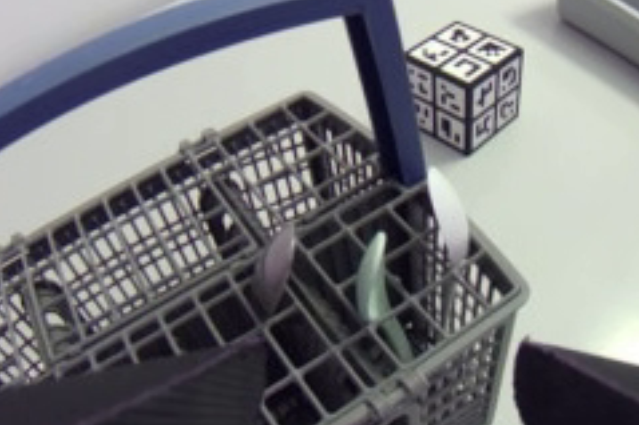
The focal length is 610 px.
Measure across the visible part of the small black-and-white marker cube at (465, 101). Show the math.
Physical size ≈ 9.0 cm
Edges: (465, 25), (465, 151)
Apparent size = 151 − 25 = 126 px
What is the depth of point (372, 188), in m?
0.23
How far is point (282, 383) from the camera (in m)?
0.18
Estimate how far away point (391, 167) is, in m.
0.23
